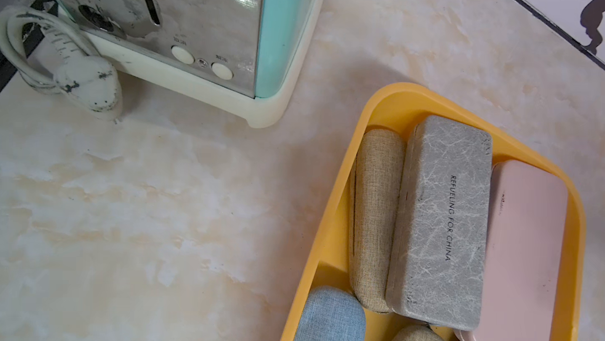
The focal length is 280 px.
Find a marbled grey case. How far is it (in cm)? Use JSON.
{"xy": [443, 208], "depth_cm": 22.6}
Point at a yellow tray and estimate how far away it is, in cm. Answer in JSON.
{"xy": [398, 106], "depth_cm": 25.1}
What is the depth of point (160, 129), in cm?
24.3
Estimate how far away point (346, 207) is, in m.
0.28
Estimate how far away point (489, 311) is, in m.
0.23
